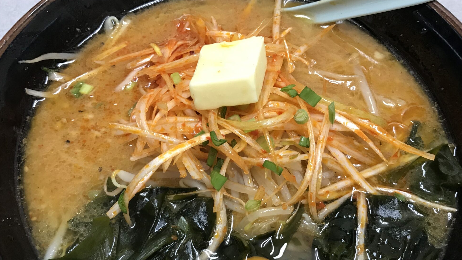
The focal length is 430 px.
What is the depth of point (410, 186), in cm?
19.1
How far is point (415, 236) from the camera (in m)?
0.182
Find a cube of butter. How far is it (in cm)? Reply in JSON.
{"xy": [229, 74], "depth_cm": 17.2}
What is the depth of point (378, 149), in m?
0.195
